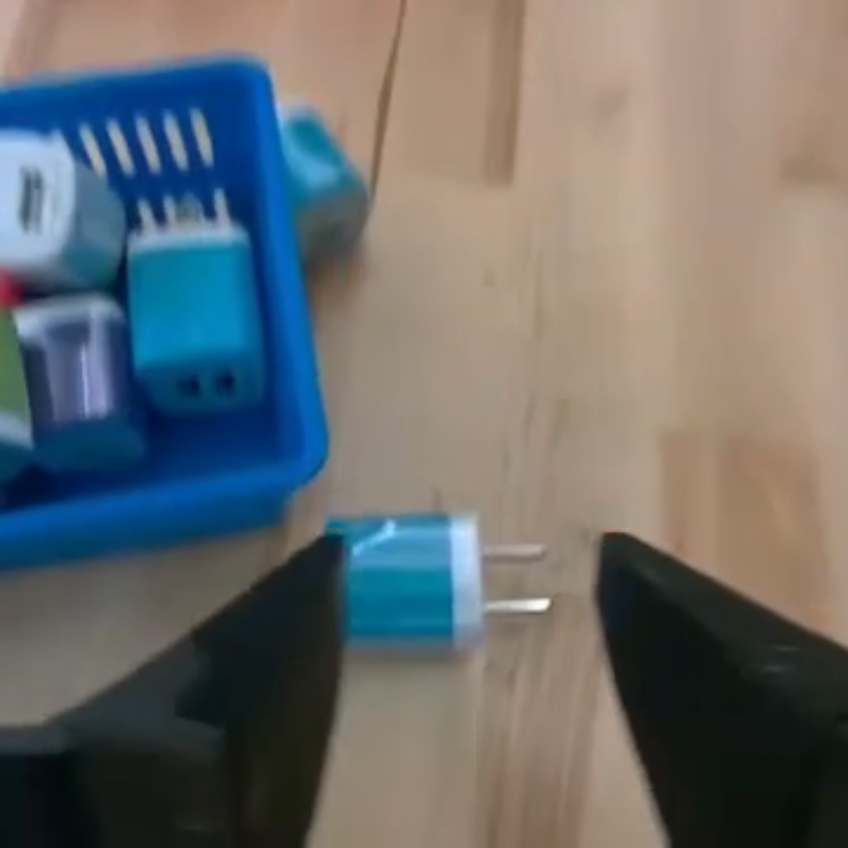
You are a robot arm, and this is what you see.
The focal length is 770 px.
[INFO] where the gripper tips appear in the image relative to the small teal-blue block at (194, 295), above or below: below
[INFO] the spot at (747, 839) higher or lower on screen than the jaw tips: lower
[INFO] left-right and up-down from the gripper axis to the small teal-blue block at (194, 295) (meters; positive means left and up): (+0.064, +0.022)
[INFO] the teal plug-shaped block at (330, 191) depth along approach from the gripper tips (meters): 0.125
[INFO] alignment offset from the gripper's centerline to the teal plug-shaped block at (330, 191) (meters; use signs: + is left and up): (+0.032, +0.045)
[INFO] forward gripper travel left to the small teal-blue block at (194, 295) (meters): 0.094
